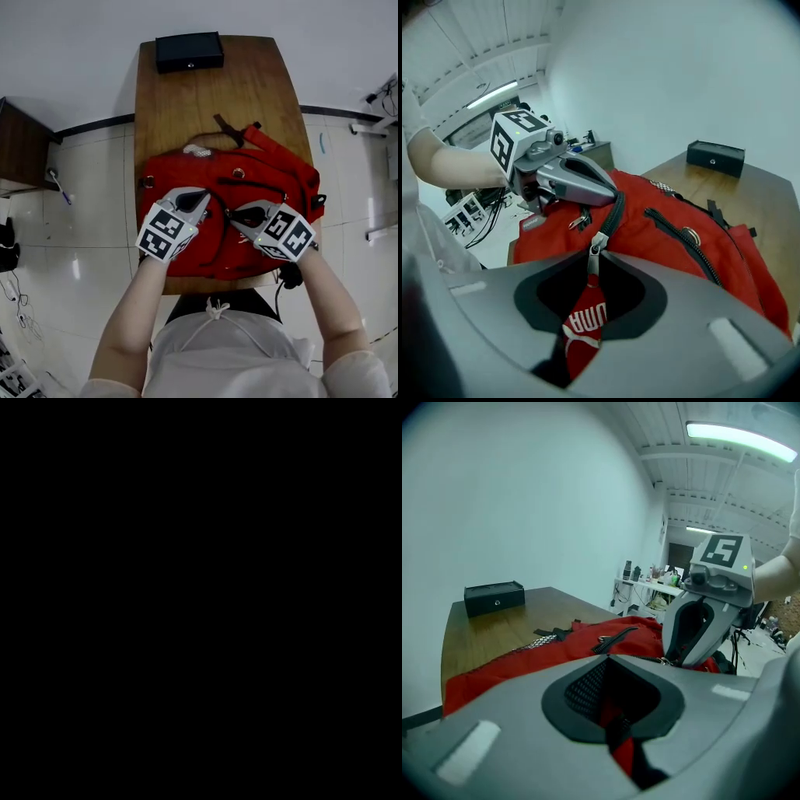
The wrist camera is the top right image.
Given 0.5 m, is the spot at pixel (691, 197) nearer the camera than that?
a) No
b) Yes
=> b
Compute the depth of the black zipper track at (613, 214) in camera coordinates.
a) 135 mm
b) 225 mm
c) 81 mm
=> a
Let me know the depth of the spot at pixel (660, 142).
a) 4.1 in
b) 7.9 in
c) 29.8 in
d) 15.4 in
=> c
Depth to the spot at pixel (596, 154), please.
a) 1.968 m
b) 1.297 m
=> b
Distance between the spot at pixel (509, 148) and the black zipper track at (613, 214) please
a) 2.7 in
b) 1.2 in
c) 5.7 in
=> c
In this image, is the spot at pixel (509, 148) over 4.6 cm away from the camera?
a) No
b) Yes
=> b
